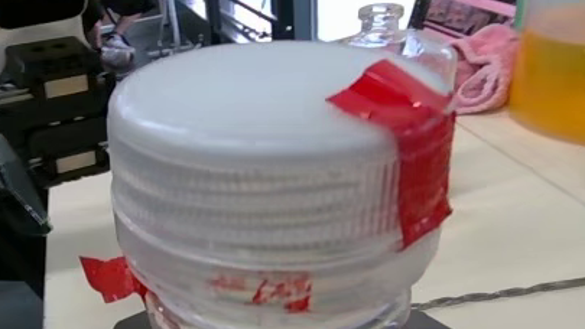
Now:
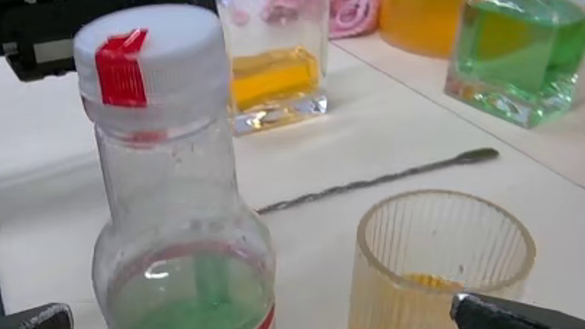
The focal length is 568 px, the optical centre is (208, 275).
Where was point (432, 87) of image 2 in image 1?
[572, 179]
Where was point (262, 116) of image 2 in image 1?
hidden
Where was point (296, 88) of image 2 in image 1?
hidden
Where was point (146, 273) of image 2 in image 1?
out of view
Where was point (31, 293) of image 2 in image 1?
out of view
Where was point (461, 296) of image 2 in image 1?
on the gripper
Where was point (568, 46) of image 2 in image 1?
out of view
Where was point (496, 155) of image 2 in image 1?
out of view
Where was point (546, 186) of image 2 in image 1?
out of view
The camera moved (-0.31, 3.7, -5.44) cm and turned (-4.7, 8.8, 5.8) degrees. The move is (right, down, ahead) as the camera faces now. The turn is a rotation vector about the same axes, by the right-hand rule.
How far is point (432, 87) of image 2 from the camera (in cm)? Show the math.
In image 1: (572, 179)
Lens distortion: too large to triangulate
Depth by eye ~ 52.7 cm
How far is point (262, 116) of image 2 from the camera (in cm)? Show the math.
In image 1: hidden, so can't triangulate
Depth by eye ~ 48.2 cm
